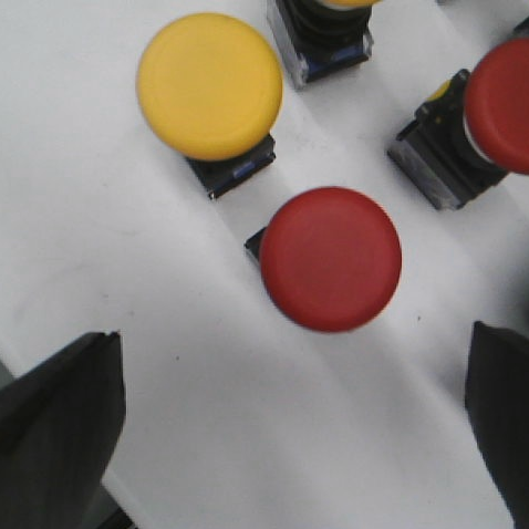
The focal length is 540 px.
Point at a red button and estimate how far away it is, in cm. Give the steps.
Pixel: (330, 249)
Endpoints: (299, 195), (363, 324)
Size in the image = √((363 − 299)² + (324 − 195)²) = 144 px
True size ≈ 3.8 cm
Depth = focal length × true size ÷ size in the image = 540 × 3.8 ÷ 144 = 14.2 cm
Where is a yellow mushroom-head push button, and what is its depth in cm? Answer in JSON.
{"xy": [322, 35], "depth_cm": 18.6}
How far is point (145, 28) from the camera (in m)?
0.218
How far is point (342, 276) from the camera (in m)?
0.144
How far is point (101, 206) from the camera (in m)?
0.212
